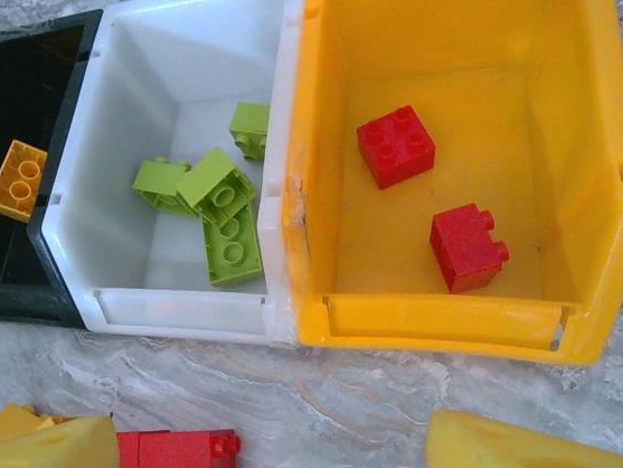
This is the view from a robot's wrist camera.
the white bin near (171, 69) separation from fingertips: 255 millimetres
the orange-yellow bin near (512, 83) horizontal side vs hand: right
the lime green brick near (157, 181) offset from fingertips: left by 64 millimetres, up by 9 millimetres and forward by 184 millimetres
the orange-yellow bin near (512, 83) observed depth: 241 millimetres
wrist cam up-down from the gripper's centerline to the orange-yellow bin near (512, 83): up by 63 millimetres
